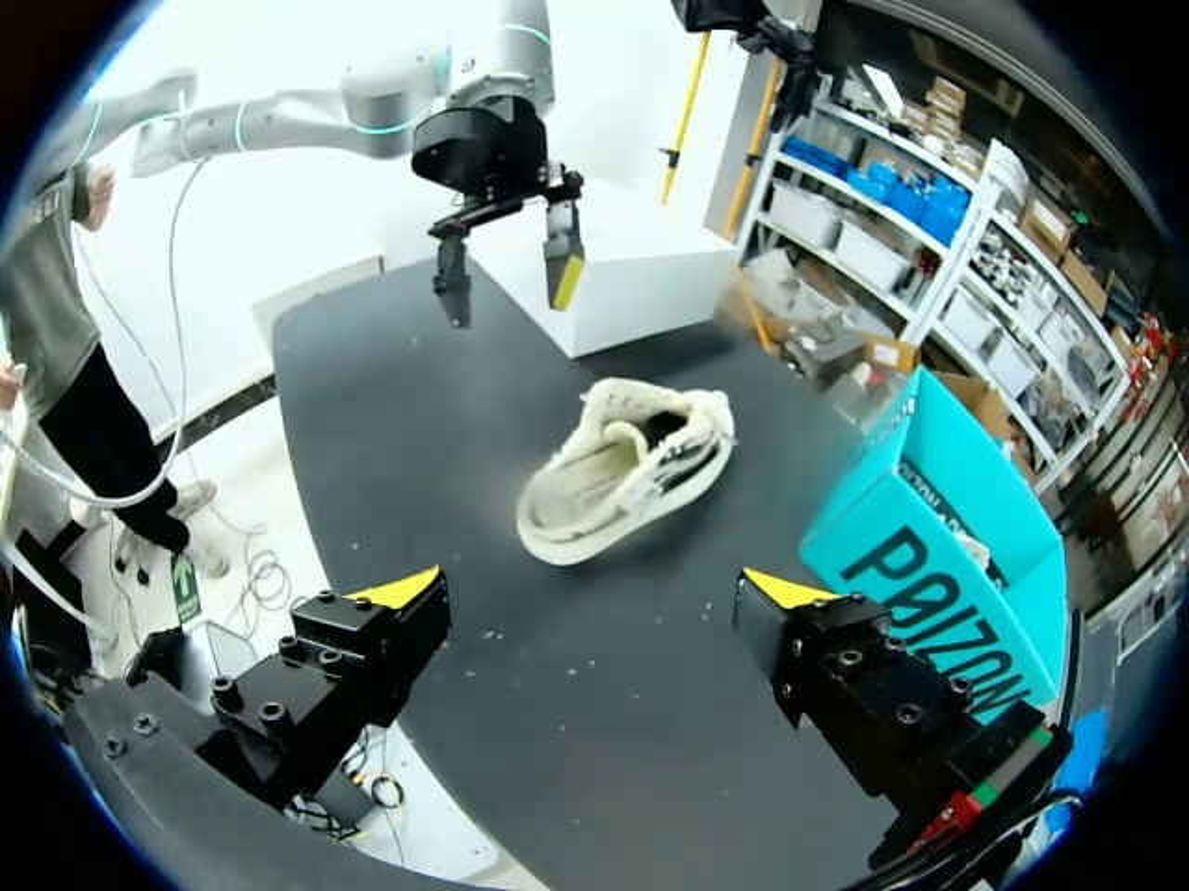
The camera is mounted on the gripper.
Query: check: width of the shoe at <641, 453> < 30 centimeters?
Result: Yes
Query: How far is it from the white box at <864, 255> over to the teal box at <931, 477>?
Result: 173.8 centimeters
Query: Give me the range from the camera to the white box at <864, 255>.
Result: 151.3 centimeters
Query: From where the camera stands, is the teal box at <931, 477> or the shoe at <641, 453> closer?
Result: The shoe
